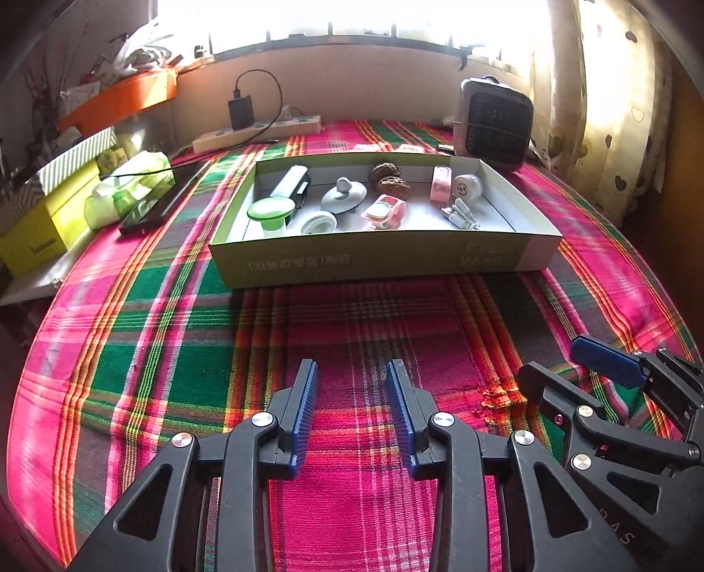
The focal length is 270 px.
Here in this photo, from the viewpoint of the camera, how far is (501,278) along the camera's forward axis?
0.172 meters

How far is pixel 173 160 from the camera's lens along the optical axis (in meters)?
0.408

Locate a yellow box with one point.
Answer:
[39, 229]

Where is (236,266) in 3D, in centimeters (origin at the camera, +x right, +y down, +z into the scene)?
(-6.7, -1.9, 14.8)

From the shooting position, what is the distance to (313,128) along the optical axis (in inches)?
16.32

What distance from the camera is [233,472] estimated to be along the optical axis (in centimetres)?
5.4

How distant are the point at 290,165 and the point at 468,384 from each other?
242mm

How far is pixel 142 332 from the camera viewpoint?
0.140m

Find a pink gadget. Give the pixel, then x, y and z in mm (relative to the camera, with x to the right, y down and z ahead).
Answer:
[383,211], at (22, -61, 180)

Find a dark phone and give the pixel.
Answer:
(154, 203)

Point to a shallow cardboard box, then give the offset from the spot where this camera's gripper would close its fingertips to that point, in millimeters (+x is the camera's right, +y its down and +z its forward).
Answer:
(374,260), offset (14, -57, 25)

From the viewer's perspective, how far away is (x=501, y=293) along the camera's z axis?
0.535 ft

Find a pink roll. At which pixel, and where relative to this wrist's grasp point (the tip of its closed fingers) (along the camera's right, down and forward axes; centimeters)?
(441,182), offset (8.2, -14.1, 9.2)

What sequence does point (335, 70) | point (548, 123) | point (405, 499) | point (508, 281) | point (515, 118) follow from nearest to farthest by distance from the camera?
point (405, 499) → point (508, 281) → point (515, 118) → point (548, 123) → point (335, 70)

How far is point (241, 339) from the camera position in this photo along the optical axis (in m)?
0.140

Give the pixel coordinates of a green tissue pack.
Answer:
(128, 188)

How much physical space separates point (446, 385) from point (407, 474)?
0.156 ft

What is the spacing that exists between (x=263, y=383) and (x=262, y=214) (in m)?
0.104

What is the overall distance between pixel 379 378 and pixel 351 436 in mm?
32

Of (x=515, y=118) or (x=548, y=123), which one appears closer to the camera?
(x=515, y=118)

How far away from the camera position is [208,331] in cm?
14.3

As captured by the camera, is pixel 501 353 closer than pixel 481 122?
Yes

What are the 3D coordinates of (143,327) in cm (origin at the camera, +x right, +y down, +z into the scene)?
(-14.0, 1.9, 14.3)
